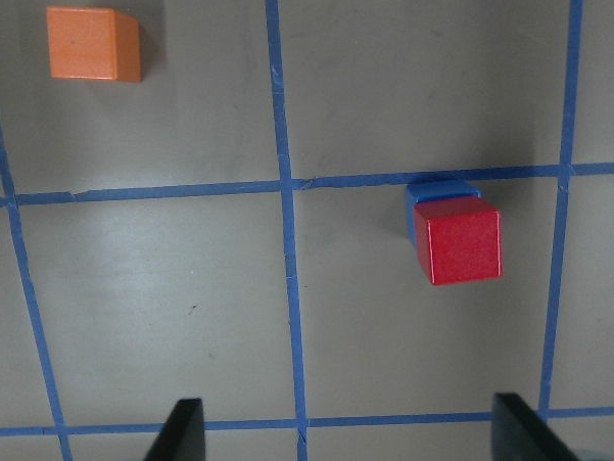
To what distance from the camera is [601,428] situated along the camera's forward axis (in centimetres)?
46.3

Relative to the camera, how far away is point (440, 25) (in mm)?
375

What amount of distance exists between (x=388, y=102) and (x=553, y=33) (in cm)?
13.8

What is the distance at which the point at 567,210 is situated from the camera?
41.0 centimetres

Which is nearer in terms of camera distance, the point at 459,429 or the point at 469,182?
the point at 469,182

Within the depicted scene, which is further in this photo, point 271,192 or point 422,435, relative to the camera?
point 422,435

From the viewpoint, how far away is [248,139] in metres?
0.402

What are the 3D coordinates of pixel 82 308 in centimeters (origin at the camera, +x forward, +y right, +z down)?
(44.5, -21.0, 7.3)

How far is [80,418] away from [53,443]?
0.044m

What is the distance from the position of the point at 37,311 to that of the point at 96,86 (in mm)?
218

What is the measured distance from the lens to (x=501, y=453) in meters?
0.137

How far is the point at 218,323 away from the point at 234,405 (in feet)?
0.291

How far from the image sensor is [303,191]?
0.412 metres

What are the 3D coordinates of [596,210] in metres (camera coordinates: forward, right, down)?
(0.409, 0.250, -0.018)

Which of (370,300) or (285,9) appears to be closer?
(285,9)

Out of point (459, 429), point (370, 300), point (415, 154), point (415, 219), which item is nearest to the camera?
point (415, 219)

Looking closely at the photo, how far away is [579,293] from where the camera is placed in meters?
0.428

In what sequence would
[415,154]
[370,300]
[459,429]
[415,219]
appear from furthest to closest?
[459,429], [370,300], [415,154], [415,219]

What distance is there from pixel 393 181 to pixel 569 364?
24.6 centimetres

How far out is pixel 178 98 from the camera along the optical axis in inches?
15.54

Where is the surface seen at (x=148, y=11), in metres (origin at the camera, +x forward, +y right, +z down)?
(0.378, -0.125, -0.173)

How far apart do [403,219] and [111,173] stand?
25.6 cm

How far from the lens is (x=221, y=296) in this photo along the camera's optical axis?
439mm
